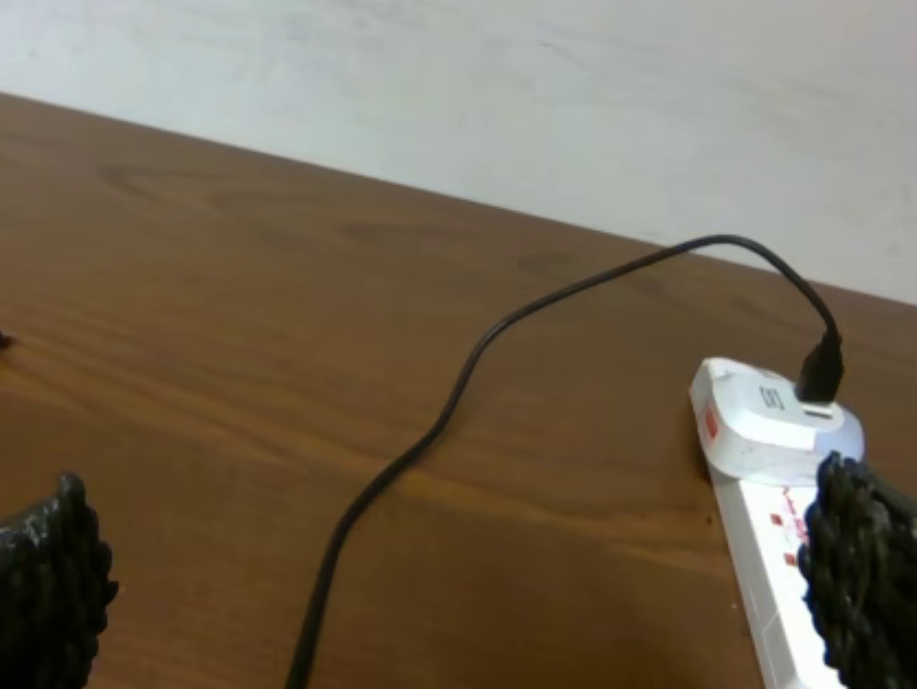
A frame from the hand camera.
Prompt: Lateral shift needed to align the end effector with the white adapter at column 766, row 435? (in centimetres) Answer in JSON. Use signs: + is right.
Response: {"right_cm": 14.5}

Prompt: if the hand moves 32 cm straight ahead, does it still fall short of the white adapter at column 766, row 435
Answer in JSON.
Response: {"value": false}

